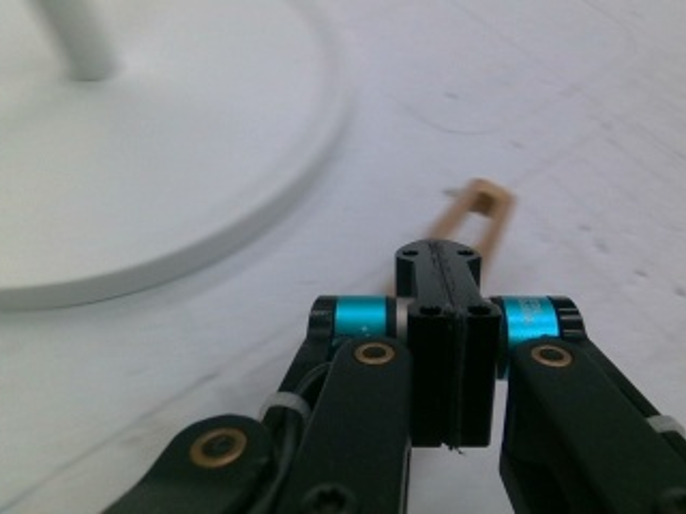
What's the camera depth reading for point <3, 309>?
151 mm.
Point <562, 307> is how far from the camera?
84 mm.
From this vantage point, how far off is point <236, 174>?
168 mm.
When you look at this photo, can you tell me which of the two, point <1, 273> or point <522, 472>, is positioned farther away from the camera that took it?
Point <1, 273>.
Please report the distance between the lens and point <131, 388>.
138 mm.
Taking depth into account, what's the distance between point <562, 307> and point <522, 472>?
32 mm.
